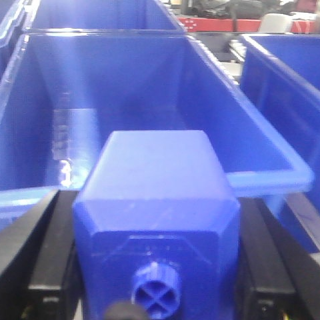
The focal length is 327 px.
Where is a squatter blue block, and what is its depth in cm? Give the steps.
Pixel: (155, 187)
Edge pixels: (74, 224), (239, 224)
Size in the image = 239 − 74 = 165 px
True size ≈ 4.2 cm
Distance from the camera = focal length × true size / size in the image = 327 × 4.2 / 165 = 8.3 cm
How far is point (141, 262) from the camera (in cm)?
7.9
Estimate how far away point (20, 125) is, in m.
0.491
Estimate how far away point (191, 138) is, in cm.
13.0
